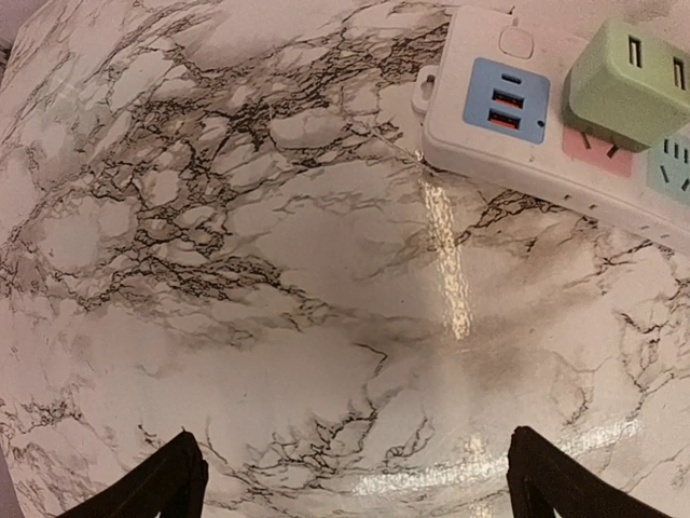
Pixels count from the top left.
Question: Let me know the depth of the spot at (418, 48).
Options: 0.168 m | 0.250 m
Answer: 0.168 m

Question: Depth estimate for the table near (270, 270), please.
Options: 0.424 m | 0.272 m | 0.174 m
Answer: 0.174 m

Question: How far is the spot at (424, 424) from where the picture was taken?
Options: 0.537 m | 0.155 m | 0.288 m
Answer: 0.155 m

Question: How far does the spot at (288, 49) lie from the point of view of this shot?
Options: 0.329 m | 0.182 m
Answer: 0.182 m

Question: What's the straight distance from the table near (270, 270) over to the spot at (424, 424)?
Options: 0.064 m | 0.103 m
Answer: 0.103 m

